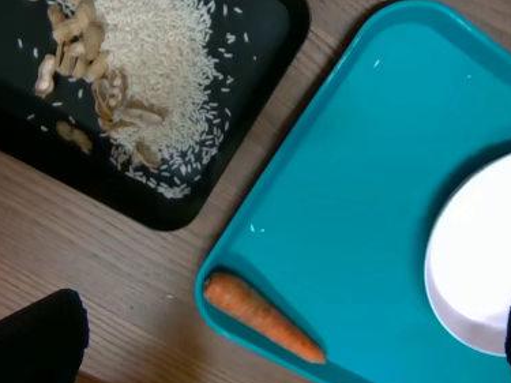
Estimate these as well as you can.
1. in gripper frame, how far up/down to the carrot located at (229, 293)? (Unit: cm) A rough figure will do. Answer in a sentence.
In the gripper frame, the vertical correction needed to align with the carrot located at (229, 293) is 17 cm down.
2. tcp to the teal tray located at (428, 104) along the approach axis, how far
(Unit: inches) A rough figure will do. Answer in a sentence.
Along the tool axis, the teal tray located at (428, 104) sits beyond the tool tip by 10 in.
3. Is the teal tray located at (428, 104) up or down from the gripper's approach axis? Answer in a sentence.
In the tool frame, the vertical direction toward the teal tray located at (428, 104) is down.
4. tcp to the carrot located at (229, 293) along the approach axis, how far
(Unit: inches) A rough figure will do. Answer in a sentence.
Along the tool axis, the carrot located at (229, 293) sits beyond the tool tip by 7 in.
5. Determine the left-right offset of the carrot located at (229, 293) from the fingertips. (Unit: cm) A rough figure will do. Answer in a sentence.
The lateral shift required before the jaws line up with the carrot located at (229, 293) is 5 cm left.
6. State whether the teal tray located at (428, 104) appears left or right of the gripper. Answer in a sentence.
Measured against the claw, the teal tray located at (428, 104) lies right.
